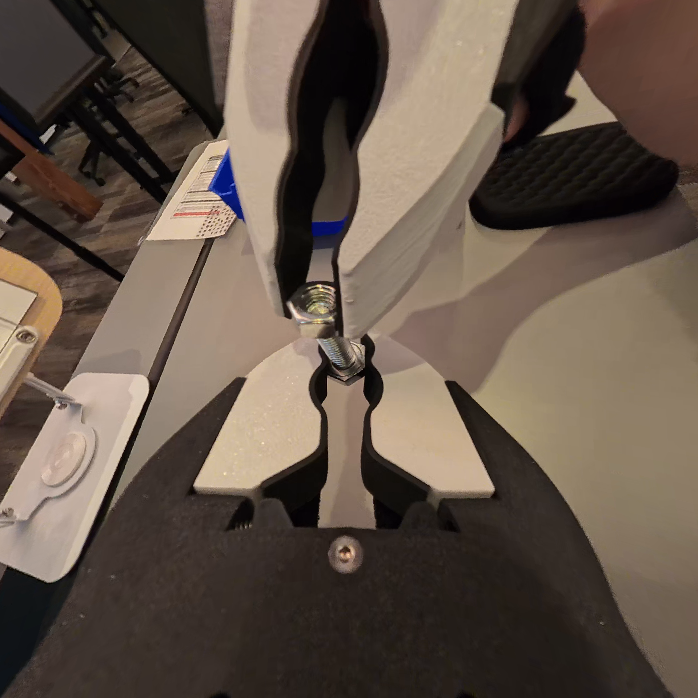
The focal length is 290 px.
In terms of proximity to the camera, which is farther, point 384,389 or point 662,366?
point 662,366

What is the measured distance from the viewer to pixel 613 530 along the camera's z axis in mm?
199

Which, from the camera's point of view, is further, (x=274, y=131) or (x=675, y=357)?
(x=675, y=357)

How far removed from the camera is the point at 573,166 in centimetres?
30.9

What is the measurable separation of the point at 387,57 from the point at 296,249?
4.4 centimetres

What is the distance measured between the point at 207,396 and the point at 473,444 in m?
0.34

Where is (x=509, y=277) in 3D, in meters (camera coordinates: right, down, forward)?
(0.165, -0.073, 0.300)

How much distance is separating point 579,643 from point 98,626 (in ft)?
0.22

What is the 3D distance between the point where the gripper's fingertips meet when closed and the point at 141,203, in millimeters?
2858

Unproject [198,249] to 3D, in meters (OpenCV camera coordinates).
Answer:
(-0.250, -0.165, 0.486)

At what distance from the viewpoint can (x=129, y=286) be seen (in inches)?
19.69

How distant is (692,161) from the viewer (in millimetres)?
214

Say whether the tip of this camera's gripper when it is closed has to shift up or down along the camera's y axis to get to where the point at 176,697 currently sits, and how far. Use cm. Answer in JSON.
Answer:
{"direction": "down", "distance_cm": 5.1}

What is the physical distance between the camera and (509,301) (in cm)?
28.9

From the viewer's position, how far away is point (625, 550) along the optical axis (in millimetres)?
193

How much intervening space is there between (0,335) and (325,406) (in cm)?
29.4

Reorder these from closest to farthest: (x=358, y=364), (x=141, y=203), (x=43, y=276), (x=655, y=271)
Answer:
(x=358, y=364) < (x=655, y=271) < (x=43, y=276) < (x=141, y=203)

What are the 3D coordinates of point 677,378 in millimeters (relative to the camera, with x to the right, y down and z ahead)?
(251, 23, 224)

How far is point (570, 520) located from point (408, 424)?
0.04 meters

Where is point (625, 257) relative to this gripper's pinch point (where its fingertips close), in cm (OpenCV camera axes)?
(26.0, -7.8, 13.0)

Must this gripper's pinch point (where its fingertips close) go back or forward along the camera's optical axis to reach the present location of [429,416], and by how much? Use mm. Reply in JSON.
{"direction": "back", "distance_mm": 62}

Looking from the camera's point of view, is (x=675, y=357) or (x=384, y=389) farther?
(x=675, y=357)

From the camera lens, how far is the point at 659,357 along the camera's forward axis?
0.23 m

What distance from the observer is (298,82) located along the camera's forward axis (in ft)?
0.22

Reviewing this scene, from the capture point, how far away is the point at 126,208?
7.504 feet

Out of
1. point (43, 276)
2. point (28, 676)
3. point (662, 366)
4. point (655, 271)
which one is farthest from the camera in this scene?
point (43, 276)

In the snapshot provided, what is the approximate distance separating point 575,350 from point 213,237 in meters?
0.51
